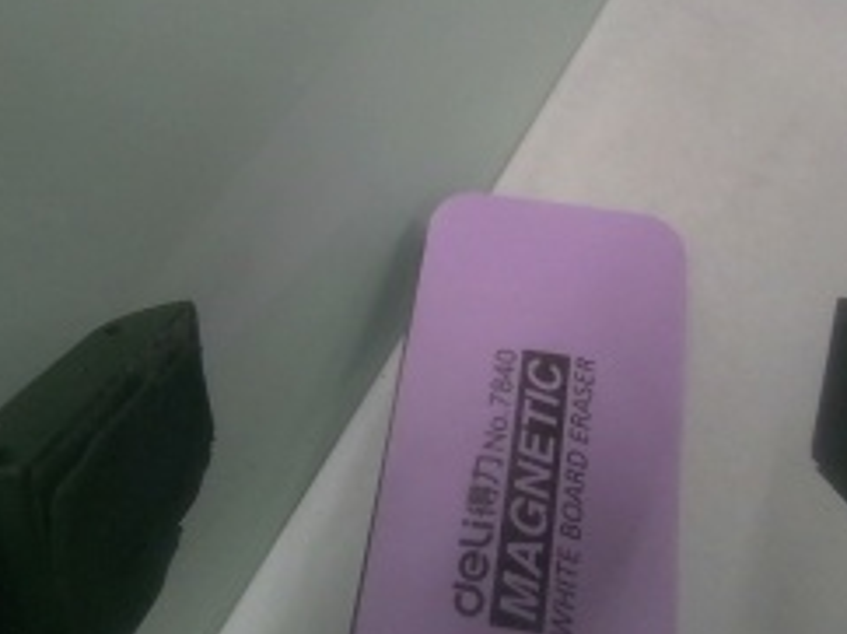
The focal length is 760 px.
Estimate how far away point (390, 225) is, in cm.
15.6
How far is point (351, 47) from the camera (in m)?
0.131
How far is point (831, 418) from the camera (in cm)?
9.1
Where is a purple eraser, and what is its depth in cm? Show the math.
Location: (516, 590)
Opposite edges: (386, 452), (676, 460)
Span in pixels = √((676 − 386)² + (460 − 452)²) = 290 px
Physical span ≈ 5.0 cm
Depth = focal length × physical span ÷ span in pixels = 760 × 5.0 ÷ 290 = 13.1 cm
